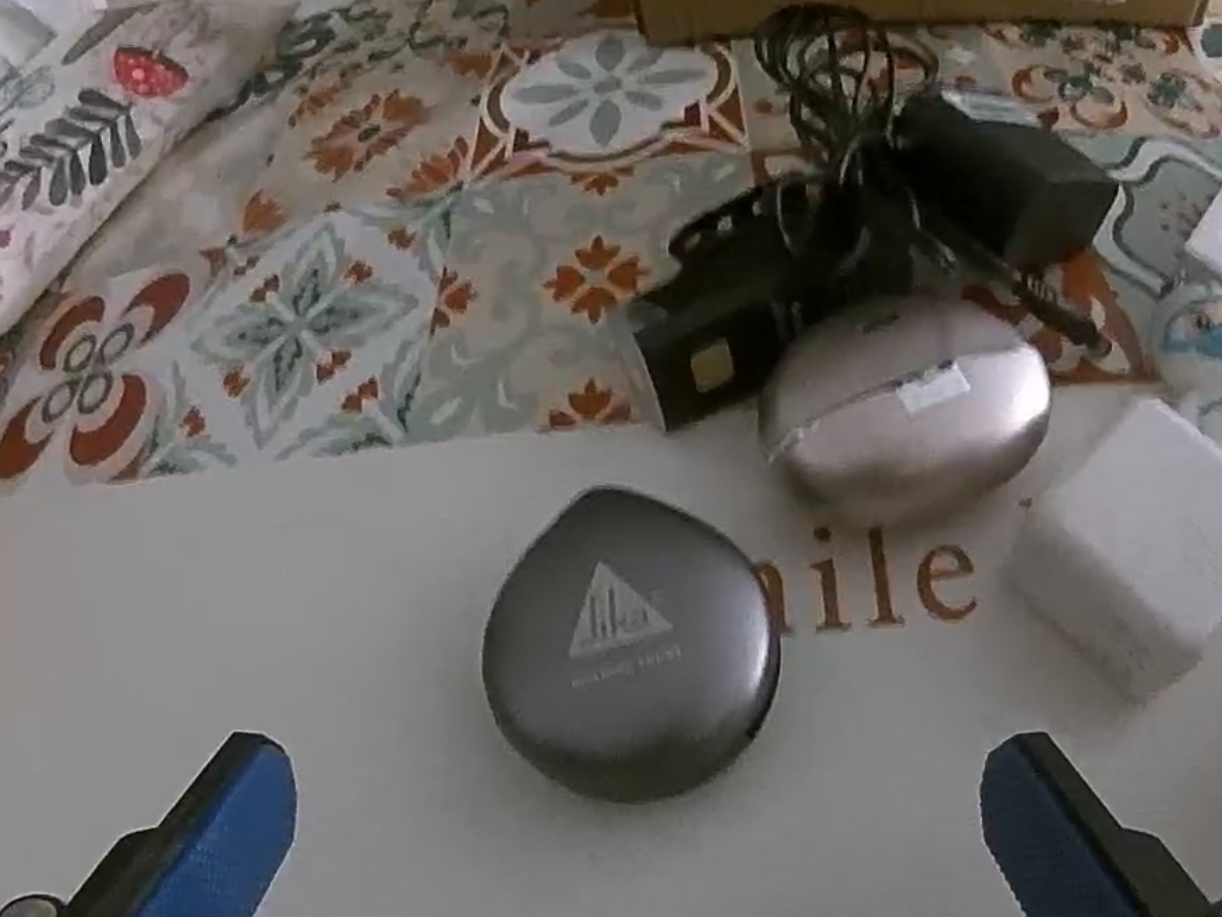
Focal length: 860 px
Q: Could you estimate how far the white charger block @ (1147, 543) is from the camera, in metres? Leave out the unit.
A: 0.136
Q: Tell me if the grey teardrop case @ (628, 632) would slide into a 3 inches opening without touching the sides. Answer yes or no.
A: Yes
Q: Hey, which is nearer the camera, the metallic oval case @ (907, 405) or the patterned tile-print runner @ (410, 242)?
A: metallic oval case
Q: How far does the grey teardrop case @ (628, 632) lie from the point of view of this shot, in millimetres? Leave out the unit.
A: 147
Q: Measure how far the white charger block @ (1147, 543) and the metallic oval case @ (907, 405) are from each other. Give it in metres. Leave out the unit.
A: 0.053
